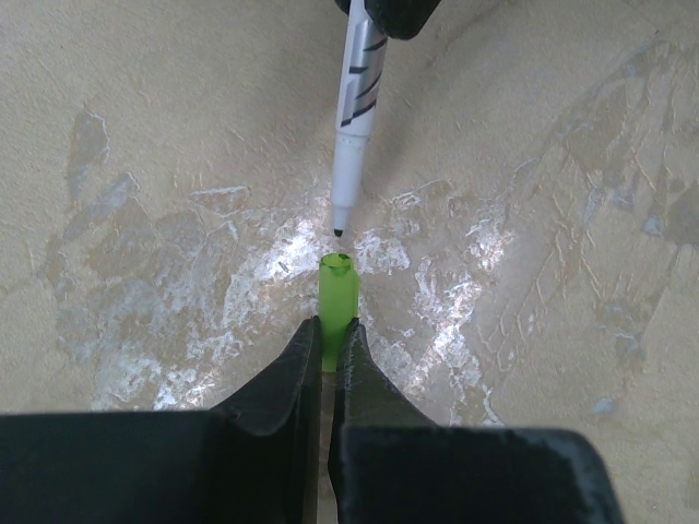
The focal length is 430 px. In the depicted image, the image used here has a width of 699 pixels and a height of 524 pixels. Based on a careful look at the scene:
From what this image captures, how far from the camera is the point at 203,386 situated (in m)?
0.152

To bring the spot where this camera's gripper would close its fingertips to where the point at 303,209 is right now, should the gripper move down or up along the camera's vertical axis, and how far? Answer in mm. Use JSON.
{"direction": "up", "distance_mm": 46}

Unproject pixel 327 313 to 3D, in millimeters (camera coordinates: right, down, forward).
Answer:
(-10, 16, 138)

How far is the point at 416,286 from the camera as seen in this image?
0.534ft

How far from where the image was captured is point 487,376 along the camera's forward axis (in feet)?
0.528

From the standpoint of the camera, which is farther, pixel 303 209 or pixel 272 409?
pixel 303 209

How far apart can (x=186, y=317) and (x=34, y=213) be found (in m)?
0.068

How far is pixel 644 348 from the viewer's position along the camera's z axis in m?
0.167

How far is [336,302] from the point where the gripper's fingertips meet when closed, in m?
0.018

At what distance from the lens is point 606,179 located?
174 millimetres

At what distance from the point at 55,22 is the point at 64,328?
0.118 meters

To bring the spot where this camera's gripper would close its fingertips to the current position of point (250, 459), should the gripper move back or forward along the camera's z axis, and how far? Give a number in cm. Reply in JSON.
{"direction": "back", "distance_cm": 9.7}

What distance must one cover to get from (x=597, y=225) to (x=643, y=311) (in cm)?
3.9

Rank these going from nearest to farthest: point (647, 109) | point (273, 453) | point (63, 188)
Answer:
1. point (273, 453)
2. point (63, 188)
3. point (647, 109)

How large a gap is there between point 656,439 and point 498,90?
0.152m

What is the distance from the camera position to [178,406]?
0.151 metres

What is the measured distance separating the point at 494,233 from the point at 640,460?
4.08 inches

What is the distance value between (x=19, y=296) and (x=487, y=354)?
17.3 cm

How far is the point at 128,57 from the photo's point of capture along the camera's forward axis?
164 millimetres

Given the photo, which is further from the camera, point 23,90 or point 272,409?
point 23,90

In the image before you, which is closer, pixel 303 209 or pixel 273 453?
pixel 273 453

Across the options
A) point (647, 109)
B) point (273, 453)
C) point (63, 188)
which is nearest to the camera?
point (273, 453)

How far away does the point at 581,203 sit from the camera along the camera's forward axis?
0.172 meters

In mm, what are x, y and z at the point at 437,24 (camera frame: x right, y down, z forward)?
(34, -100, 176)

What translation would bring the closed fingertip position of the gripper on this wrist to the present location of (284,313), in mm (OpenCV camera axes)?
(-18, -7, 10)

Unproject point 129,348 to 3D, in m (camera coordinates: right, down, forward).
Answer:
(-0.082, 0.030, 0.152)

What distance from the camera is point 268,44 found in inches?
6.66
